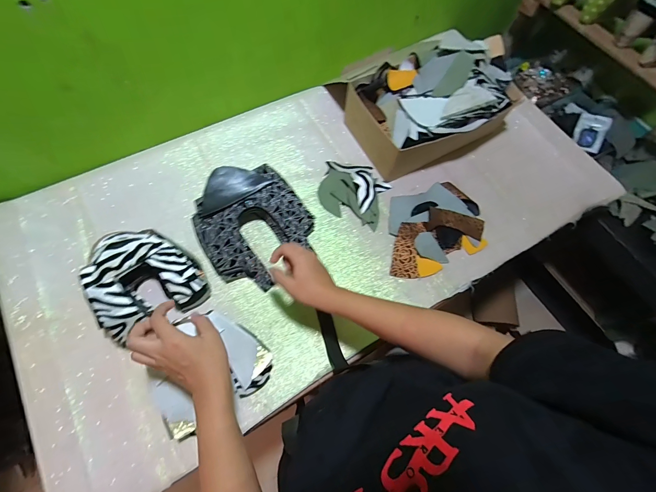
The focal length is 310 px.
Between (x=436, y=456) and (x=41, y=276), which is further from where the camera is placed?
(x=41, y=276)

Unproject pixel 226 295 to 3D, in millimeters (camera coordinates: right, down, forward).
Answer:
(-187, 91, 571)

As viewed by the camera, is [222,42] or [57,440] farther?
[222,42]

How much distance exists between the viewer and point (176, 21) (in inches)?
21.32

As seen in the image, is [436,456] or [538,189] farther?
[538,189]

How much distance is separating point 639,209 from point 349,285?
31.20 inches

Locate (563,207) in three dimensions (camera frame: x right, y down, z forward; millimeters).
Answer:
(513, -85, 667)

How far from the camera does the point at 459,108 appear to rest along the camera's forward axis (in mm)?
607

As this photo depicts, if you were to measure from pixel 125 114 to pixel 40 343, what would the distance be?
0.426 m

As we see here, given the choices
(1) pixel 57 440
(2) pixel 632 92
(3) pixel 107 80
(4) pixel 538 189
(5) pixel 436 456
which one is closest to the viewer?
(5) pixel 436 456

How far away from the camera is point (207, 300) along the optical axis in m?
0.566

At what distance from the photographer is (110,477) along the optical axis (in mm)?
460

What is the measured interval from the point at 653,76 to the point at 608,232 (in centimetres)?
35.0

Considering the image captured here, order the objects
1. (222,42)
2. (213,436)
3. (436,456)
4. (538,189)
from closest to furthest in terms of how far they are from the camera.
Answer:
(436,456) < (213,436) < (222,42) < (538,189)

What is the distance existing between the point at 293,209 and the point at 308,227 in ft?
0.145

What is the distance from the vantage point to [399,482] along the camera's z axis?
0.188 m

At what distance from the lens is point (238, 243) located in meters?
0.559

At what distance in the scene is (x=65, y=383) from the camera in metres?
0.510

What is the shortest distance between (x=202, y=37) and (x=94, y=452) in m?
0.722

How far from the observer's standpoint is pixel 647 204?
769 mm

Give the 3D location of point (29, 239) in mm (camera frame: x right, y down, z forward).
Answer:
(-557, -12, 581)

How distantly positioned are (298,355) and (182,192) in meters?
0.408

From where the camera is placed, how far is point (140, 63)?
1.746 feet
